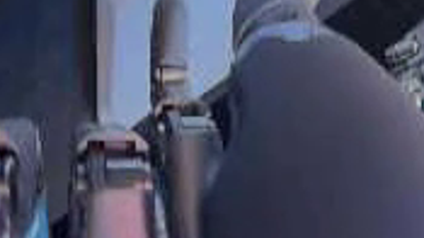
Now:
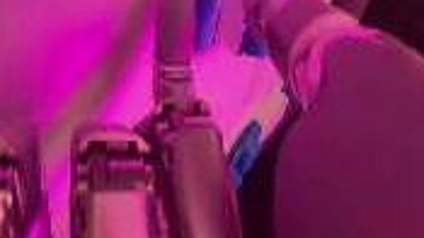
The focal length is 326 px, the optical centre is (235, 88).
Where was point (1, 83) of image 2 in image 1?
out of view
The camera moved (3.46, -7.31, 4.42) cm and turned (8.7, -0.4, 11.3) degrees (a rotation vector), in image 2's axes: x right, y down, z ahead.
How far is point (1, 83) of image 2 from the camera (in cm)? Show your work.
Same point in image 1: out of view, so can't triangulate
Depth by eye: about 8.8 cm
